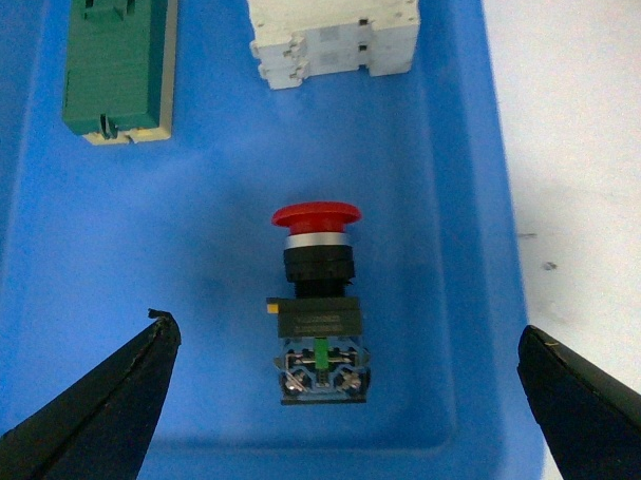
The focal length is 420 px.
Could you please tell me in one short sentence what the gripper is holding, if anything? The gripper is not holding anything.
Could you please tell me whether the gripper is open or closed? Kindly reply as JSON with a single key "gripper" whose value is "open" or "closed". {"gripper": "open"}
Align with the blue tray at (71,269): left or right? left
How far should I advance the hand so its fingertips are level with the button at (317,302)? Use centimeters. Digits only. 4.6
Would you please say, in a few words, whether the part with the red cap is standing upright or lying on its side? Lying on its side
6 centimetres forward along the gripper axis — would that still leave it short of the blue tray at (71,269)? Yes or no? yes
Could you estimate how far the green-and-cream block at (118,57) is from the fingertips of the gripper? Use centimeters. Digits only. 16.7
